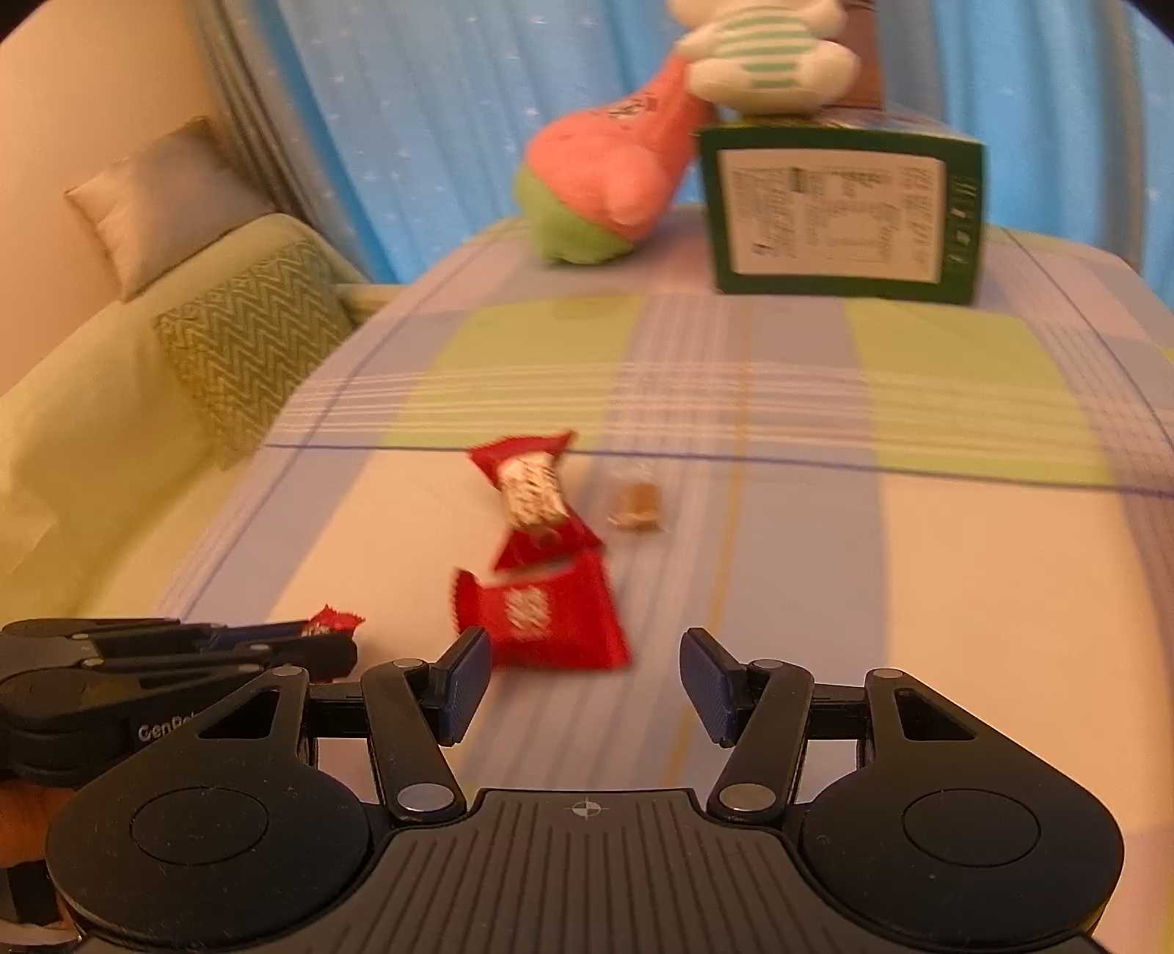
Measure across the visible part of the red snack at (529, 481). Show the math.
Actual size ~ 5.8 cm
Edge pixels: (519, 436), (549, 560)
Size in the image = sqrt((549 - 519)**2 + (560 - 436)**2) = 128 px
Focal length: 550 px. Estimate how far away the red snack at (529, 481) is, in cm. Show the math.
Distance from the camera = focal length * actual size / size in the image = 550 * 5.8 / 128 = 24.9 cm
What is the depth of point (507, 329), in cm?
40.3
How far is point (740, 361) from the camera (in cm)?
31.4
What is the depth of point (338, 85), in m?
0.824
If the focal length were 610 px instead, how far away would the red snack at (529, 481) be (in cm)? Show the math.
Distance from the camera = focal length * actual size / size in the image = 610 * 5.8 / 128 = 27.6 cm
